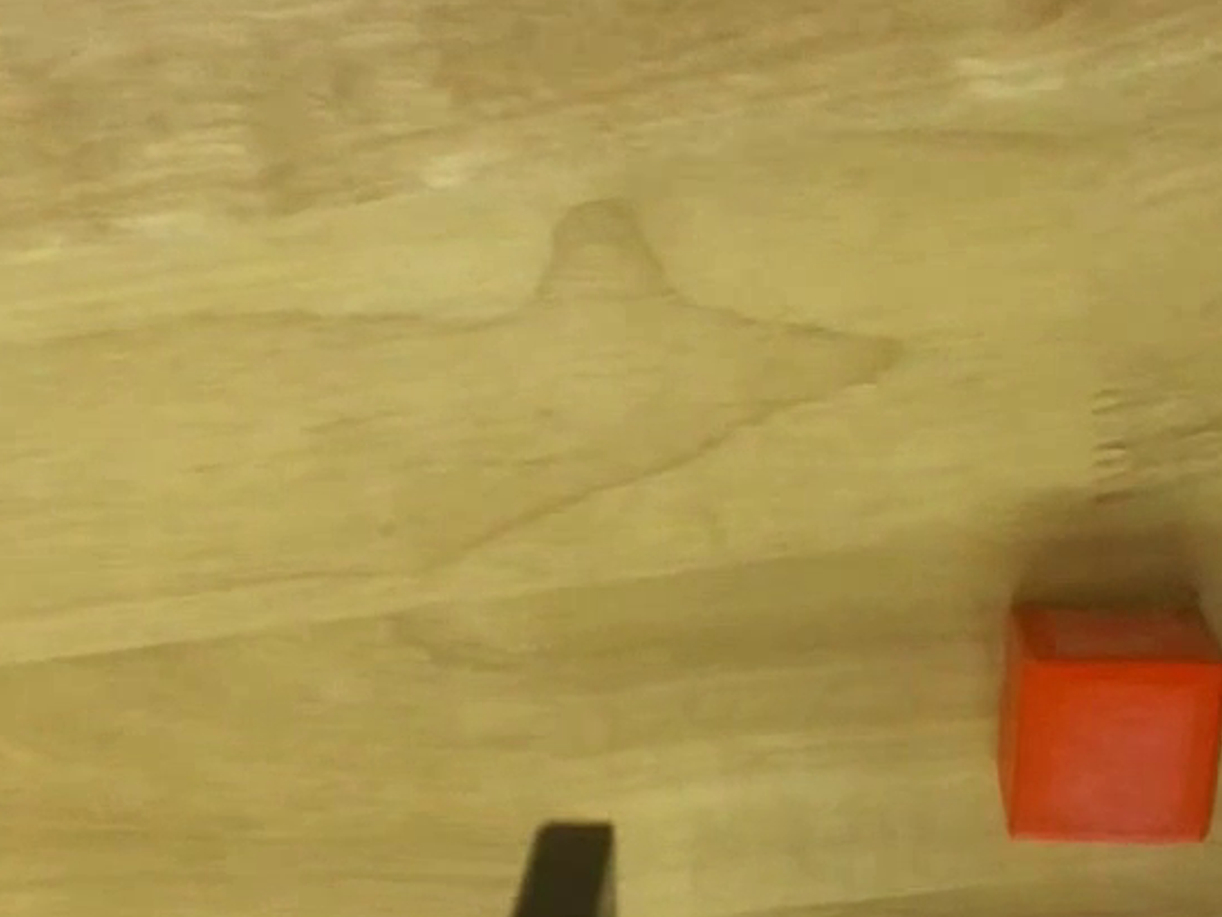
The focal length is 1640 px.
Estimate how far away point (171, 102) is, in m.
0.294
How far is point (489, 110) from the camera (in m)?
0.291
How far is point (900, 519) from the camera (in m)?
0.315
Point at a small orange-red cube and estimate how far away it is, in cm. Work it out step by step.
Location: (1117, 673)
Endpoints: (1112, 842), (1115, 611)
Apparent span = sqrt((1115 - 1112)^2 + (842 - 611)^2) = 231 px
Real span ≈ 4.3 cm
Distance = focal length * real span / apparent span = 1640 * 4.3 / 231 = 30.5 cm
